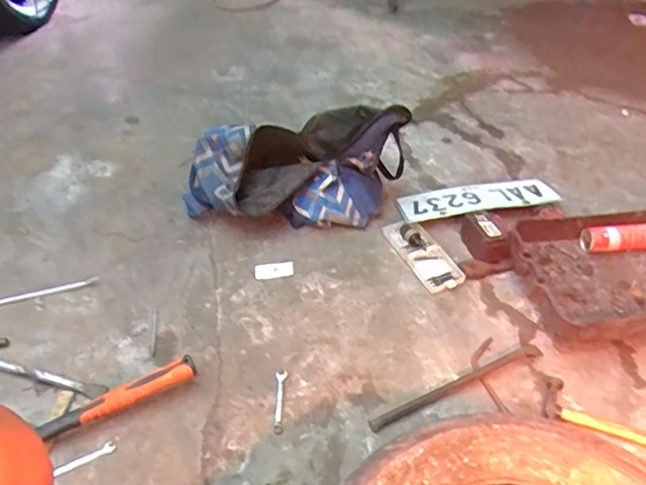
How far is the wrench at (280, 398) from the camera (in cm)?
98.7
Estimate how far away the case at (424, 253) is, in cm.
126.5
